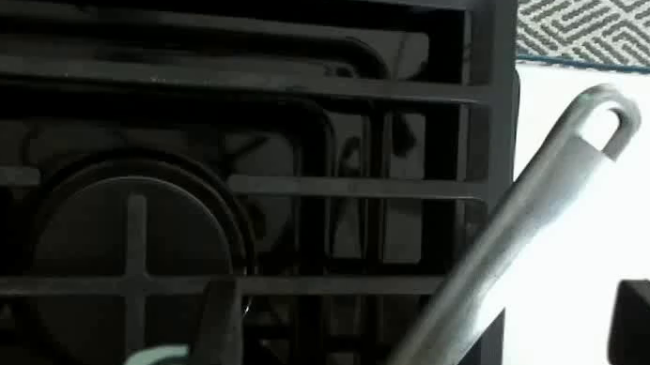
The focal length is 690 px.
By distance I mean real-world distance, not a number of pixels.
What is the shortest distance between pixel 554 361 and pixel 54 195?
0.314m

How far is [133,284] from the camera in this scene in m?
0.326

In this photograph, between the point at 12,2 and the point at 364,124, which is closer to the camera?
the point at 12,2

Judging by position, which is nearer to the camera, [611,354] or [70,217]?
[611,354]

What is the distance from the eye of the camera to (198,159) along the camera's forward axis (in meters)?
0.389

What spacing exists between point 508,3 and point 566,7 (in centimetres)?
123.6

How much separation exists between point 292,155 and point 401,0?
0.347ft

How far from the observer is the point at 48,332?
0.350 metres

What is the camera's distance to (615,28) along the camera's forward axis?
154.4cm

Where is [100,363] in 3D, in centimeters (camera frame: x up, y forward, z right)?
(-9.6, 35.4, -11.9)

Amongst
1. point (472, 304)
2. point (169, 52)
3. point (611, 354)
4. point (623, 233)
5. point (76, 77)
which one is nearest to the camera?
point (611, 354)

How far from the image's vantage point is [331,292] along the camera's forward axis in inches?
13.88

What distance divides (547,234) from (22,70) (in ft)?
0.779

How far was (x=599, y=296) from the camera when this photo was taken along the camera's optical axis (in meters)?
0.436

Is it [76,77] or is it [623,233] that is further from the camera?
[623,233]

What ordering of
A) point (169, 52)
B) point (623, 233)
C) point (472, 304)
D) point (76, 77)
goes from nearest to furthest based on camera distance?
point (472, 304)
point (76, 77)
point (169, 52)
point (623, 233)

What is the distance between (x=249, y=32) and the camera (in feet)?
1.249

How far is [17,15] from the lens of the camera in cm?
34.7

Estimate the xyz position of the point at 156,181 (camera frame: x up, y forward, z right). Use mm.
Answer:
(0, 367, -91)

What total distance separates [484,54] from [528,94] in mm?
55

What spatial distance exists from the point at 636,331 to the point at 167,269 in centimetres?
25.7

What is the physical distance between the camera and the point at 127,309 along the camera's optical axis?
0.325 meters

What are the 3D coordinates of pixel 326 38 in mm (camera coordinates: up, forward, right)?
(80, 391, 0)
